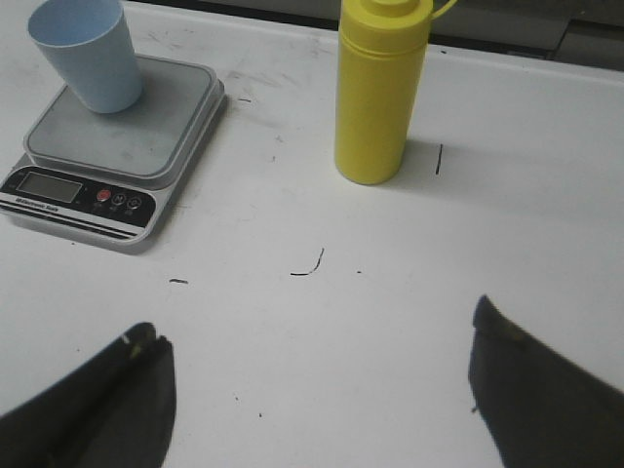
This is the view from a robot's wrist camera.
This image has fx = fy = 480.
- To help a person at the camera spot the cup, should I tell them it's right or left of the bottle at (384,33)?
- left
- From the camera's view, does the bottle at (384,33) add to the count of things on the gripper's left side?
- no
